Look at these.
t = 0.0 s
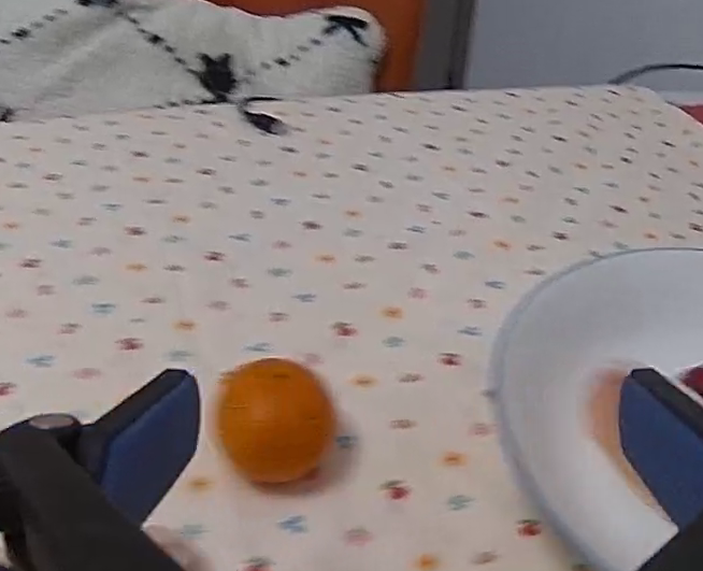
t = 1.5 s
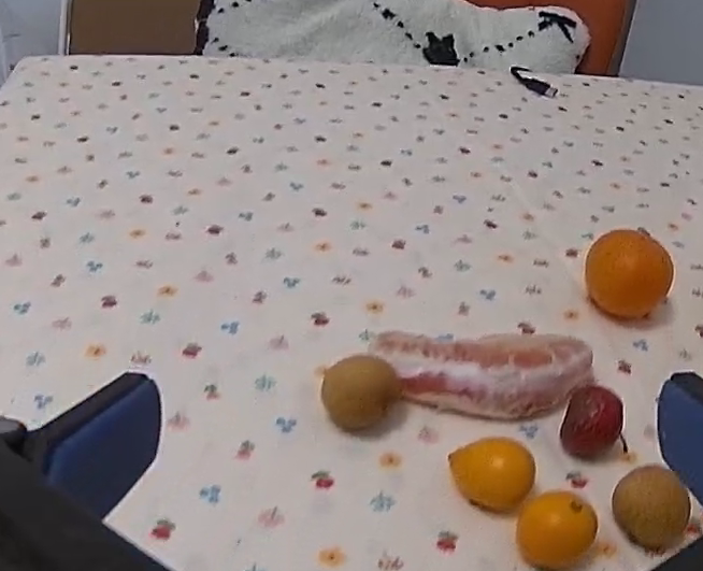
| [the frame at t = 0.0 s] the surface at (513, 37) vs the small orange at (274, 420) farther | surface at (513, 37) |
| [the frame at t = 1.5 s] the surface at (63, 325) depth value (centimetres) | 31.0 |
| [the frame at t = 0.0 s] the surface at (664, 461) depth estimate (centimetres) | 12.2 |
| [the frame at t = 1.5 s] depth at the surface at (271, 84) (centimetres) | 53.7 |
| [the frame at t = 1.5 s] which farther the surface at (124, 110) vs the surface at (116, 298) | surface at (124, 110) |
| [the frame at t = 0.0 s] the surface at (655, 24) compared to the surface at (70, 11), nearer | surface at (70, 11) |
